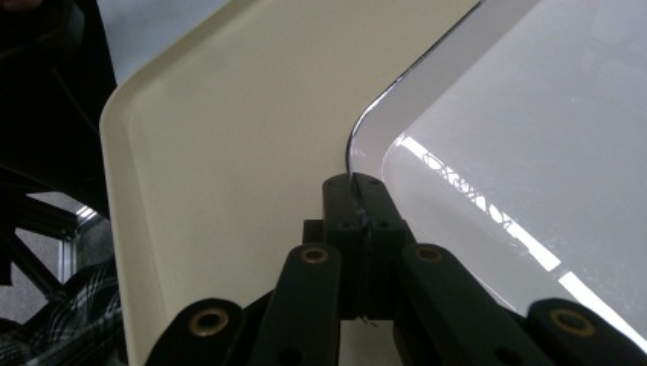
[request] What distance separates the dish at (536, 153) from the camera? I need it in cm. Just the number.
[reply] 11.1
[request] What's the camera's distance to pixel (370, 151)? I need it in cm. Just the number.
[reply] 12.4
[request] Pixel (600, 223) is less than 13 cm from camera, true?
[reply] yes
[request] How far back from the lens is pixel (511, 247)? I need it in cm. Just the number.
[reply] 10.2
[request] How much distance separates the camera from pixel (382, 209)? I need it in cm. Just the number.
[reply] 8.5
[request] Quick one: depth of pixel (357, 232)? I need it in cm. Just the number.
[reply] 7.8
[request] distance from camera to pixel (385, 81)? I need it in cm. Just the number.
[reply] 15.2
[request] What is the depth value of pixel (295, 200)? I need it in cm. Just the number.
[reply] 14.2
